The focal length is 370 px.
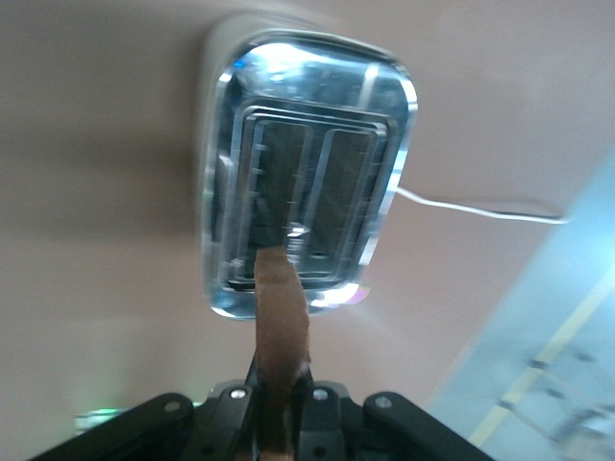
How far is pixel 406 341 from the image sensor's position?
30.06 inches

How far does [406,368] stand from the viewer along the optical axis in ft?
2.689

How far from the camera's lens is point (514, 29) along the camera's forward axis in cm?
46.3

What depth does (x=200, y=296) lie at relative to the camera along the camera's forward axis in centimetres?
55.1

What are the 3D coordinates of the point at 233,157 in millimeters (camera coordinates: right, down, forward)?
(-54, -53, 261)

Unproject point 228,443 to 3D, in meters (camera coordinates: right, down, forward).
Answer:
(-0.020, 0.051, 0.089)

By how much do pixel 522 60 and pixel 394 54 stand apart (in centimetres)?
19.1

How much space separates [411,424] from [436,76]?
1.521 feet

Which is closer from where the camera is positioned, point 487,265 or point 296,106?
point 296,106

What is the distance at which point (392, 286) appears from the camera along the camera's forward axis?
2.156ft

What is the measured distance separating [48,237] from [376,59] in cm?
42.2

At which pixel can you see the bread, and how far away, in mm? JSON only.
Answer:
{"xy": [281, 327], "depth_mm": 141}

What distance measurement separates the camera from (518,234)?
67.8cm

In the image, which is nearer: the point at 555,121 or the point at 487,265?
the point at 555,121

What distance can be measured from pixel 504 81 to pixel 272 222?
0.402 m

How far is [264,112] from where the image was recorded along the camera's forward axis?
9.83 inches

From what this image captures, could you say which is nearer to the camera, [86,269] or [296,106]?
[296,106]

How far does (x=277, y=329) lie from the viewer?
0.141m
